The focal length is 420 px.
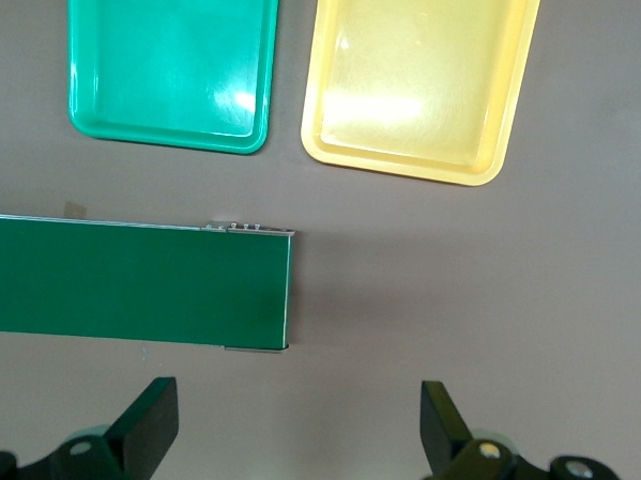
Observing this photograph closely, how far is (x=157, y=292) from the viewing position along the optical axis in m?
0.523

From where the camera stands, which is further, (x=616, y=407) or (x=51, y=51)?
(x=616, y=407)

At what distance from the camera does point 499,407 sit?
0.623 metres

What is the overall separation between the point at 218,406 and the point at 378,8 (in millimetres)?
602

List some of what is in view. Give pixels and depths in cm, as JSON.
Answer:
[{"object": "yellow tray", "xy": [424, 78], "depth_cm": 53.8}]

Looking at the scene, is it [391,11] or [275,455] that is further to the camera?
[275,455]

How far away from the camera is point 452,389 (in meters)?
0.618

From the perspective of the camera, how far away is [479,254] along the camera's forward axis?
22.81 inches

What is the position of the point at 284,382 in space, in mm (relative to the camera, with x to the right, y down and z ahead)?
(-54, 212, 618)

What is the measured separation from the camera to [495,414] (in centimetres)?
62.5

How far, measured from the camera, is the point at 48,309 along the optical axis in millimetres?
527

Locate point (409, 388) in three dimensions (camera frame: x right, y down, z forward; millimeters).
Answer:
(134, 224, 618)

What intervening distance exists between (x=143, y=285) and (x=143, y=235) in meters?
0.064

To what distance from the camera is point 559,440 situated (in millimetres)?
632

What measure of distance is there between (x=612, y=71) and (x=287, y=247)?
1.593ft

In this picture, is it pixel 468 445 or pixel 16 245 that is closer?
pixel 468 445

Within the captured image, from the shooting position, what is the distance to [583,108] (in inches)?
21.29

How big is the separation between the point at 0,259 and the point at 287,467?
496 mm
